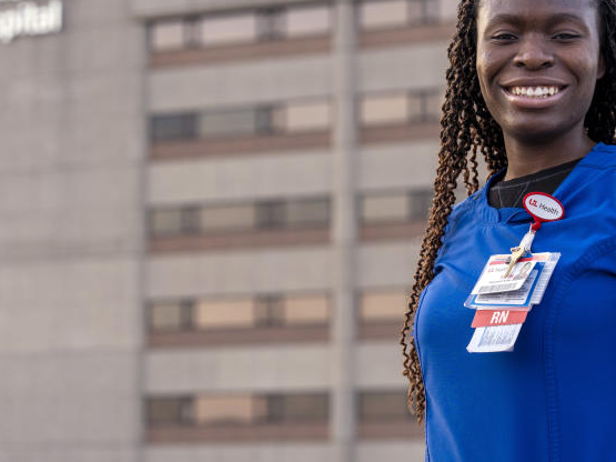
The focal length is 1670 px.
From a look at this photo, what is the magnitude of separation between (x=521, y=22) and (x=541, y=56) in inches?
3.1

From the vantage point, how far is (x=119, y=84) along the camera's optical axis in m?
60.6

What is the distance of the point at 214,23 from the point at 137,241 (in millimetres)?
8245

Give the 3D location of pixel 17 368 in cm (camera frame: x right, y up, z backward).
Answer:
(-1055, -498, -6112)

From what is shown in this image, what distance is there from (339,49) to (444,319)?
55922 mm

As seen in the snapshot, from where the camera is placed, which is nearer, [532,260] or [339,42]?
[532,260]

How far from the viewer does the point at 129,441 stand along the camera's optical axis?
2317 inches

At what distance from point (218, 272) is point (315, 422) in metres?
6.37

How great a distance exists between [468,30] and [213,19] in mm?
57326

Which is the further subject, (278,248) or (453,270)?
(278,248)

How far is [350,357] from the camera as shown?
5664 centimetres

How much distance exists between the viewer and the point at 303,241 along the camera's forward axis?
190ft

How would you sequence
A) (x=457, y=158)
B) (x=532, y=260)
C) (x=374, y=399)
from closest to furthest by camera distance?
(x=532, y=260) < (x=457, y=158) < (x=374, y=399)

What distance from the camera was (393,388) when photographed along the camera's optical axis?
56.0 meters

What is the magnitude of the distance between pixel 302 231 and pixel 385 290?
3665 mm

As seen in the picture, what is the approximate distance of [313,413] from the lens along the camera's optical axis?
57134 mm

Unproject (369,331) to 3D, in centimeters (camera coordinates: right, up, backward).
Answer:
(207, -341, -5675)

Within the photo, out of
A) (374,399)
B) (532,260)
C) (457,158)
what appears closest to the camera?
(532,260)

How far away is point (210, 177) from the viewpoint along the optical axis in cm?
5927

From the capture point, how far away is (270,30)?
5949 cm

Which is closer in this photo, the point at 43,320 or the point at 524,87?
the point at 524,87

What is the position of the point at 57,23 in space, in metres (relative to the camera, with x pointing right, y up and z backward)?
(-9.20, 7.59, -61.84)

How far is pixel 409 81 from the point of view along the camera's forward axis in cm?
5705
